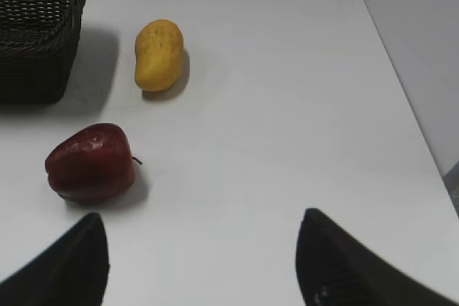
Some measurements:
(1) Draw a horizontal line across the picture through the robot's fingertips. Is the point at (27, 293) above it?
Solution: no
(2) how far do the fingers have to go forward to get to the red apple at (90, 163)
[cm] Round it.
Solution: 21
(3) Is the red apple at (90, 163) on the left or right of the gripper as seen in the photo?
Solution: left
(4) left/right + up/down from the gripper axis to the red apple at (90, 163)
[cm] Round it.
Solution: left 10, down 7
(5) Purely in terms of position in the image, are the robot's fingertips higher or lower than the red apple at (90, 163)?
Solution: lower
